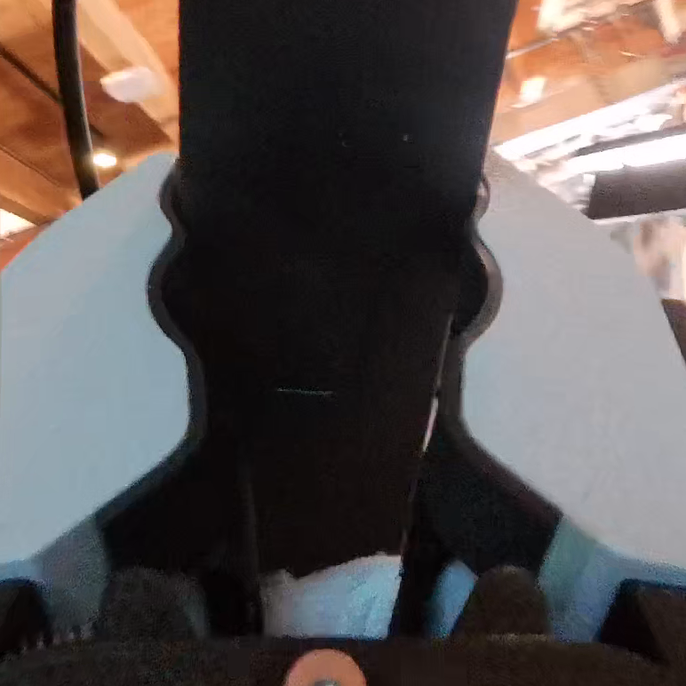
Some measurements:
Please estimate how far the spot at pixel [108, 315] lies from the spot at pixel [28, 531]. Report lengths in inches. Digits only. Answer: 1.1
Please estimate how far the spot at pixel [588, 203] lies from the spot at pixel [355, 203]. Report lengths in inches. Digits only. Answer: 36.2
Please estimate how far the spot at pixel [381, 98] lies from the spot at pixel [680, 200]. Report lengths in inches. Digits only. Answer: 34.2
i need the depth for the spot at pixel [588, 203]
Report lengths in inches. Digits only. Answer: 37.2
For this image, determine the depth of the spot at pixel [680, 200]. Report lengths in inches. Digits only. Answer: 33.5
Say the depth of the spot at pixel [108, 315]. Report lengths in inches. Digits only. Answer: 3.5
